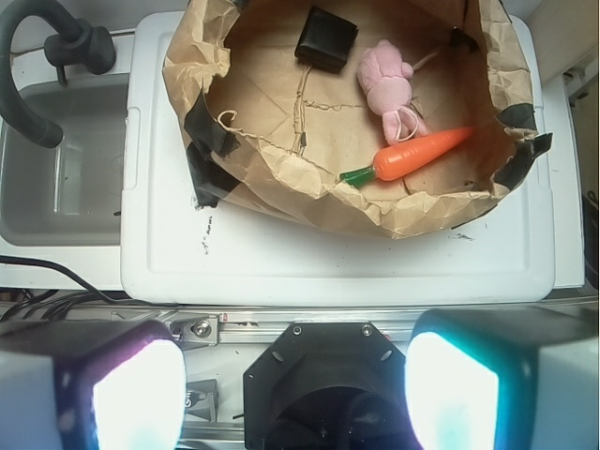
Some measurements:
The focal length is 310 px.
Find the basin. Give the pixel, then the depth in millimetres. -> (x=70, y=178), 305mm
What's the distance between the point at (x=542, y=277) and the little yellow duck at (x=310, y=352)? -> I can't answer that: there isn't a little yellow duck in the photo.
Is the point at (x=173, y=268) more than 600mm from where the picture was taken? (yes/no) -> no
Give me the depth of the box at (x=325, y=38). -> 283mm
